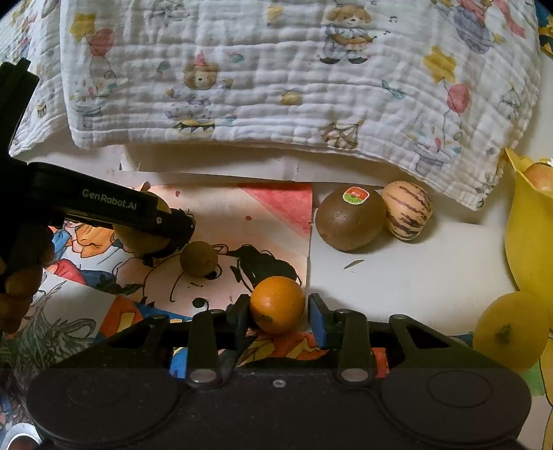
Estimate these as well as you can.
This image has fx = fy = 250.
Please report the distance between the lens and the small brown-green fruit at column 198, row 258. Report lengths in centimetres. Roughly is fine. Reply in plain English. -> I'd estimate 19 centimeters.
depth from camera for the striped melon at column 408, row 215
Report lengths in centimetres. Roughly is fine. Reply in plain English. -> Close to 20 centimeters.
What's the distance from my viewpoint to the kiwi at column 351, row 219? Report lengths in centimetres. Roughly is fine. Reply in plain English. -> The kiwi at column 351, row 219 sits about 19 centimeters away.
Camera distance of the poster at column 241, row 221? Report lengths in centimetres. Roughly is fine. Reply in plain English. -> It's 25 centimeters away.
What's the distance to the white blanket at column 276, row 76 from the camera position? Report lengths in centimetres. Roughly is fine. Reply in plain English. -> I'd say 18 centimeters.
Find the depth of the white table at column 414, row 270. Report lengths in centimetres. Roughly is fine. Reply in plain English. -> About 19 centimeters.
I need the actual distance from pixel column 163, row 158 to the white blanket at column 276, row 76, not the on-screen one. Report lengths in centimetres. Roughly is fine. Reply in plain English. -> Around 14 centimeters.
